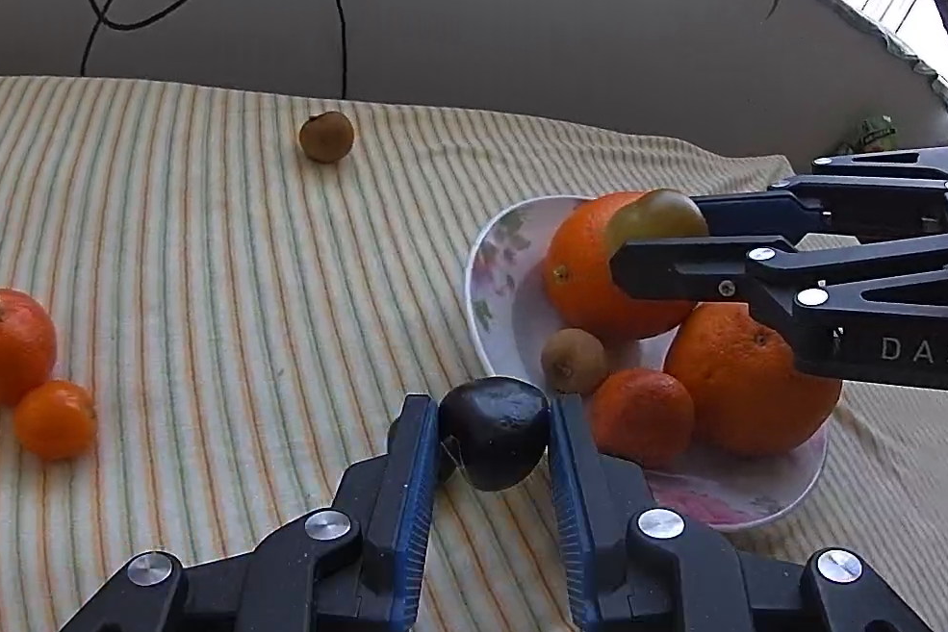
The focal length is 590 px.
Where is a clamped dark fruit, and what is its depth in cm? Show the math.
Pixel: (492, 418)
Endpoints: (494, 377), (494, 491)
Size in the image = 491 - 377 = 114 px
Physical size ≈ 2.4 cm
Depth = focal length × physical size / size in the image = 590 × 2.4 / 114 = 12.4 cm
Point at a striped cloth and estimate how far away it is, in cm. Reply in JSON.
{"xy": [251, 305], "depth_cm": 20.9}
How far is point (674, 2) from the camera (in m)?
0.534
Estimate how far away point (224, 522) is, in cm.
14.7
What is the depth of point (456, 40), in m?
0.489
